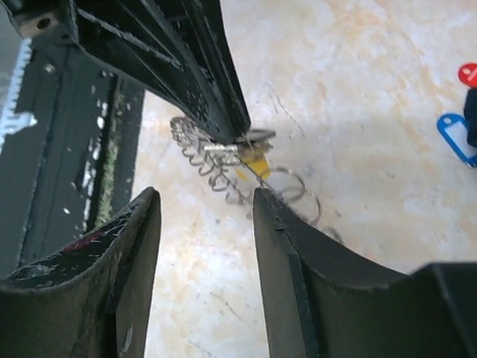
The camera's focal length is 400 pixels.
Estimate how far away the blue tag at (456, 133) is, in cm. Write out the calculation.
True size ≈ 5.0 cm
Edge pixels: (445, 114), (476, 166)
Size in pixels = √((476 - 445)² + (166 - 114)²) = 61 px
Depth = focal length × true size / size in pixels = 400 × 5.0 / 61 = 32.8 cm
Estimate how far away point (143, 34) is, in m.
0.153
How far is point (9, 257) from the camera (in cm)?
37.5
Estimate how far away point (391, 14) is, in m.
0.385
